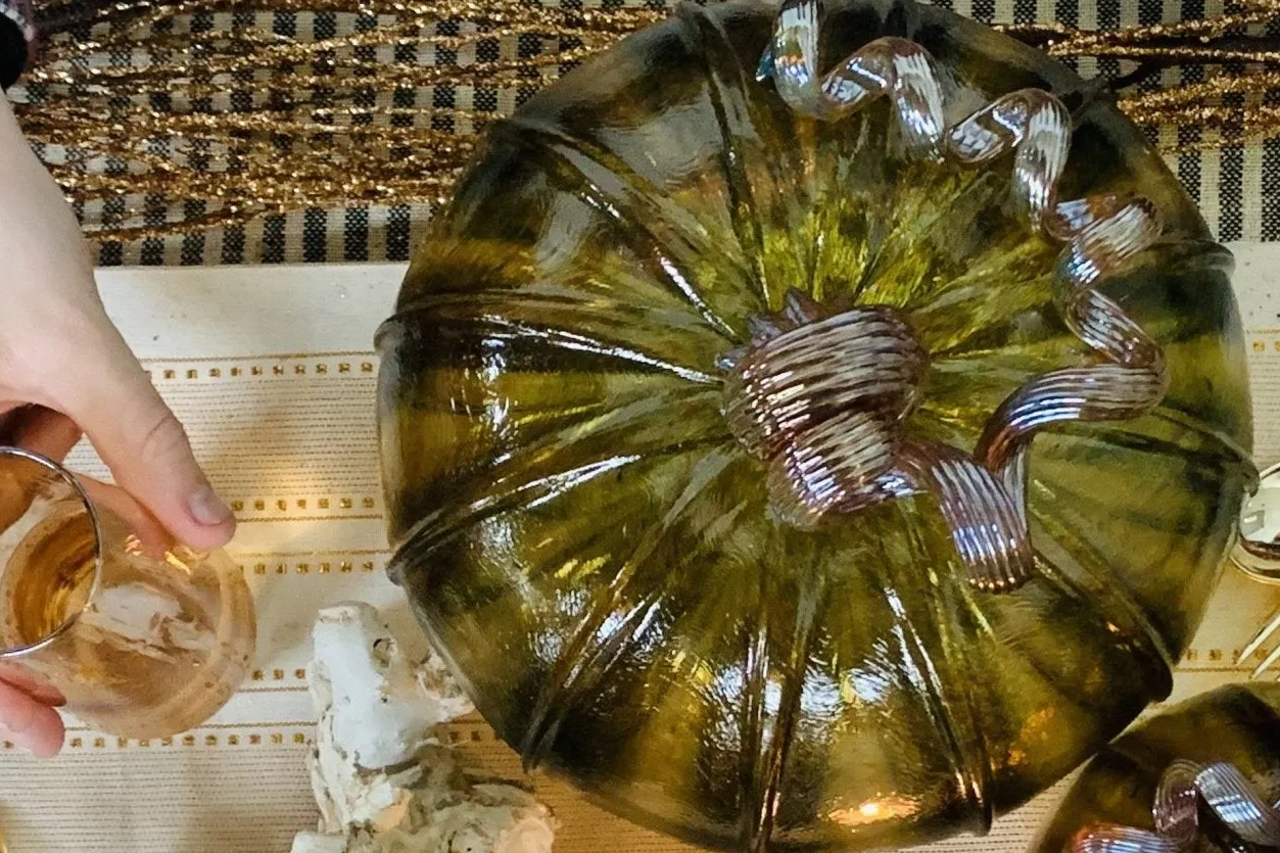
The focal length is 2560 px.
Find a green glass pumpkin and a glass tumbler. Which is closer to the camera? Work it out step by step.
Green glass pumpkin: at (688, 519), depth ≈ 54.6 cm
Glass tumbler: at (75, 595), depth ≈ 66.5 cm
Depths: 54.6 < 66.5
Closer to the camera: green glass pumpkin
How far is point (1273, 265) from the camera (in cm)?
70.4
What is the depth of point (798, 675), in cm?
55.0
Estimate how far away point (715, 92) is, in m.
0.557
